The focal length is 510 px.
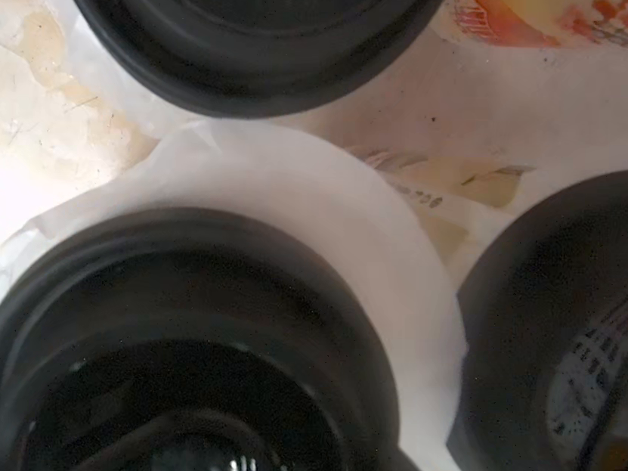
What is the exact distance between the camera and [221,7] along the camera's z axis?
0.294 ft

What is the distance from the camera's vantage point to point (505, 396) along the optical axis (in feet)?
0.444

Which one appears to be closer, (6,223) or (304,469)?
(304,469)

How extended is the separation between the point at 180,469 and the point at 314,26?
7.9 centimetres

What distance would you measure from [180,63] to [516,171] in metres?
0.102

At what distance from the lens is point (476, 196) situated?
0.165 meters

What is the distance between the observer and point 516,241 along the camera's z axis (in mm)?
140

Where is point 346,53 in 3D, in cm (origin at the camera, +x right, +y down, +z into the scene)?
(0.5, -3.4, 10.6)

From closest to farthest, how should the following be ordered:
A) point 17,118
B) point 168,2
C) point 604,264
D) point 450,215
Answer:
point 168,2
point 604,264
point 450,215
point 17,118

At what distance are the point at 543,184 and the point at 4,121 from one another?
241 millimetres

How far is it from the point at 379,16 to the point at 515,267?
68 mm

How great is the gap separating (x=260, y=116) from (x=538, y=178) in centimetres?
7.7

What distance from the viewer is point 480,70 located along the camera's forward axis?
12.45 inches

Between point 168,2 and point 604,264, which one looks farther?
point 604,264

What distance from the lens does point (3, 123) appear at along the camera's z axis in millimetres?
237

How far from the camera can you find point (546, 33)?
0.230 m

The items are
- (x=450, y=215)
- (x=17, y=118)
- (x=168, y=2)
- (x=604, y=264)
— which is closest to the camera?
(x=168, y=2)

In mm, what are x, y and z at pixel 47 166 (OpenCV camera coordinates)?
(-145, -35, 251)

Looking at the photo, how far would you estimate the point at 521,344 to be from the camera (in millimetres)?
133

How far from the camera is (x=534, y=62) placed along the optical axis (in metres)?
0.325

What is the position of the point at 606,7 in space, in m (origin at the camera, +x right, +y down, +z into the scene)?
(0.090, -0.070, 0.191)

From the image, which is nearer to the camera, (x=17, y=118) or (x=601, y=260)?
(x=601, y=260)

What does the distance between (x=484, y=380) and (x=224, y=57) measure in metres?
0.094
